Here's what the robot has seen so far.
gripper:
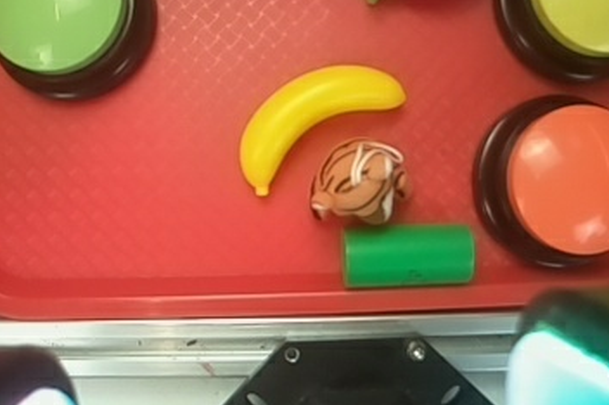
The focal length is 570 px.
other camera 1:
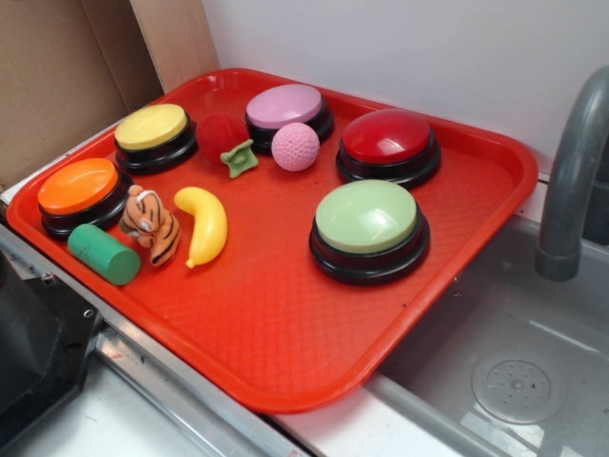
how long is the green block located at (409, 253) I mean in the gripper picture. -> about 2.4 in
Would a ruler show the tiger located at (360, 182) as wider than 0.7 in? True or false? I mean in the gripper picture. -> true
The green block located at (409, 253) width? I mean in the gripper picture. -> about 1.1 in
